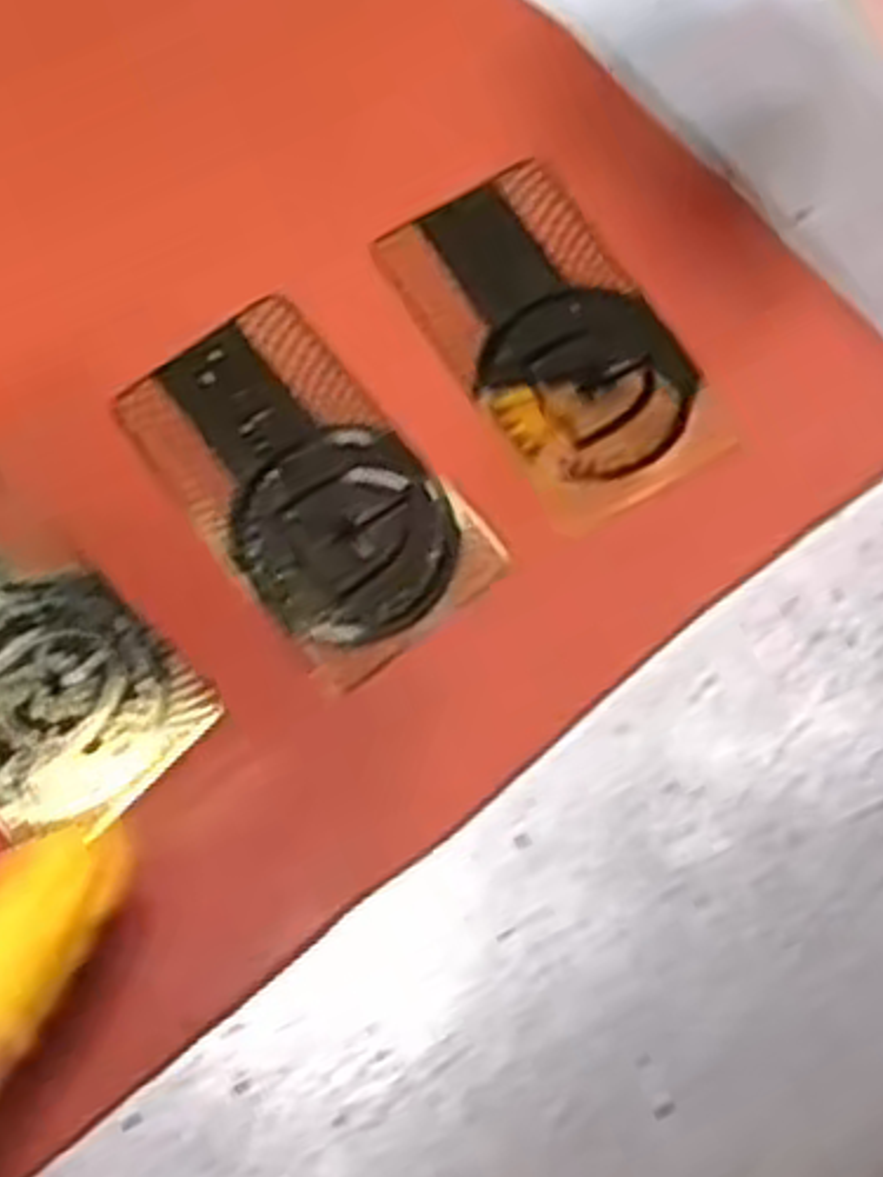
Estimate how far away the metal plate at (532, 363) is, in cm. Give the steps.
Opposite edges: (453, 197), (664, 488)
Real size ≈ 8.3 cm
Apparent size = √((664 - 453)² + (488 - 197)²) = 359 px
Focal length ≈ 1540 px
Depth = focal length × real size / apparent size = 1540 × 8.3 / 359 = 35.6 cm
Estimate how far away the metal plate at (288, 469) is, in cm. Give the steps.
Opposite edges: (182, 350), (429, 631)
Real size ≈ 8.3 cm
Apparent size = √((429 - 182)² + (631 - 350)²) = 374 px
Depth = focal length × real size / apparent size = 1540 × 8.3 / 374 = 34.2 cm
